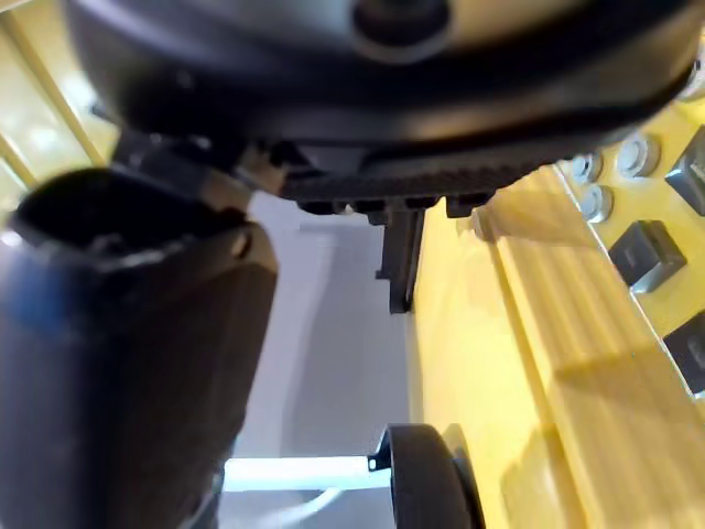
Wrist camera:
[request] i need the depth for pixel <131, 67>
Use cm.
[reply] 4.9
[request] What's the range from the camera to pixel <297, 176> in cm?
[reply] 6.8
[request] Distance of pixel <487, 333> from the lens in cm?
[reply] 14.7
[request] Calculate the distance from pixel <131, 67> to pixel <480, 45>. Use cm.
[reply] 5.0
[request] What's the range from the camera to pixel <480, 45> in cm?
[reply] 4.3
